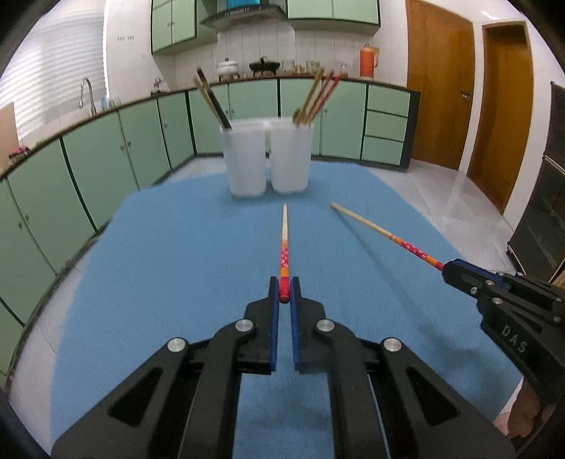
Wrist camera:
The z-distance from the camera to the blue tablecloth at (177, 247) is 0.9ft.
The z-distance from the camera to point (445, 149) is 6.3ft.
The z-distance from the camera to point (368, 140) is 5.4ft.
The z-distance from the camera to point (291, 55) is 5.6ft.
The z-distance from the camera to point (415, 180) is 5.3ft.
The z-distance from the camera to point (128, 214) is 1.1ft.
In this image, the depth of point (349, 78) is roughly 4.4ft.
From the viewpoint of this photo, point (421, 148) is 6.6ft away.
